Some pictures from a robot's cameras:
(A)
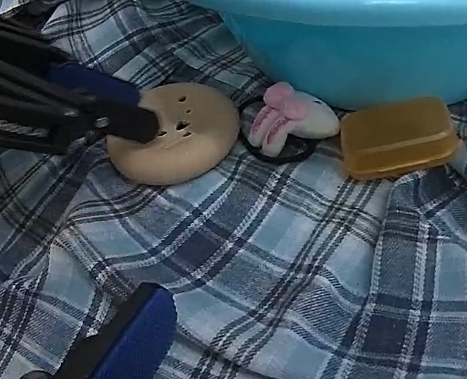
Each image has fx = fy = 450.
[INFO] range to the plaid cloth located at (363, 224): 20.7 centimeters
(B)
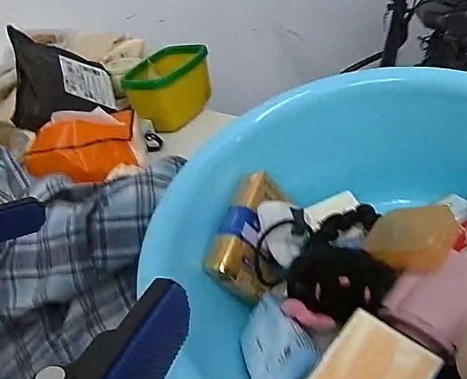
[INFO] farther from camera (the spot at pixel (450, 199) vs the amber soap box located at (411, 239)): the spot at pixel (450, 199)
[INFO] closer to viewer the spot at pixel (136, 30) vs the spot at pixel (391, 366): the spot at pixel (391, 366)
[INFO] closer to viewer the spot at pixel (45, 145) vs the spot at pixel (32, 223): the spot at pixel (32, 223)
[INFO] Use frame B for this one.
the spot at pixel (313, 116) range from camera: 35.2 centimeters
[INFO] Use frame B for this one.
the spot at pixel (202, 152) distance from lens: 33.9 centimeters
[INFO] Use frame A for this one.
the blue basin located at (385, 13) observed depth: 14.2 centimeters
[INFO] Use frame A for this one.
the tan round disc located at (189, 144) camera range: 24.5 centimeters
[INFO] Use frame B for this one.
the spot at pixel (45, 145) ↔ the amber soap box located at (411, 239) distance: 43.8 centimeters
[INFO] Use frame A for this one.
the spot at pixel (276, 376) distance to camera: 15.7 centimeters
